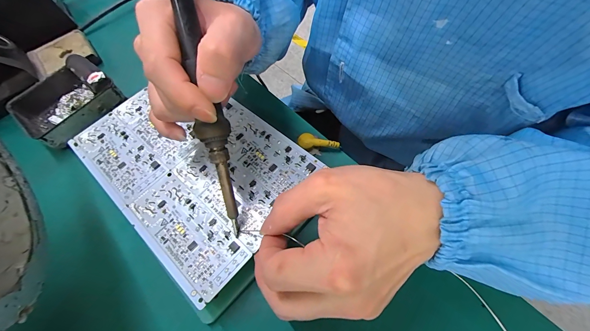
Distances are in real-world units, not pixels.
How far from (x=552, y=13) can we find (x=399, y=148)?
0.554 feet

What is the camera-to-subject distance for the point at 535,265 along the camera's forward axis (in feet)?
0.48

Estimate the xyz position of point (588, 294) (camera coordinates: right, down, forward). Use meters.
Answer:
(0.148, 0.065, 0.134)

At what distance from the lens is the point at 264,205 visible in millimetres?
206

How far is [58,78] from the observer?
0.999ft

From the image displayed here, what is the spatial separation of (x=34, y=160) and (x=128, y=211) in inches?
6.51

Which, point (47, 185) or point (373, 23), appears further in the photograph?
point (47, 185)

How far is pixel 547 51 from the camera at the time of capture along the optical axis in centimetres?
16.5

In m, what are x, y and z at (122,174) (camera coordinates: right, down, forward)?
(-0.149, 0.008, 0.230)

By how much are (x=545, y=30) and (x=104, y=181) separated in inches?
13.15

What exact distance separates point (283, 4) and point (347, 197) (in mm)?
162

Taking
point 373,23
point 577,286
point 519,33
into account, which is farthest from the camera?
point 373,23

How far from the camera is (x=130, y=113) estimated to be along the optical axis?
26.2cm

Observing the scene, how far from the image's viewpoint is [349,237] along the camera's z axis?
12.8 centimetres

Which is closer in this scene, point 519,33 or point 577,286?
point 577,286

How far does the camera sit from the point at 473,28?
17.6 centimetres

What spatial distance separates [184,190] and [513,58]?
0.26 meters

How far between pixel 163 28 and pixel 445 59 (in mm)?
200

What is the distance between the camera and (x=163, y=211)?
8.26 inches

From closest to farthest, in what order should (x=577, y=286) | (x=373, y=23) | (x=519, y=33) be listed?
1. (x=577, y=286)
2. (x=519, y=33)
3. (x=373, y=23)

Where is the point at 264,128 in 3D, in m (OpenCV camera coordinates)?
(-0.028, -0.034, 0.241)

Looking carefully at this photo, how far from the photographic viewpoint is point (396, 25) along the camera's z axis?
0.20m
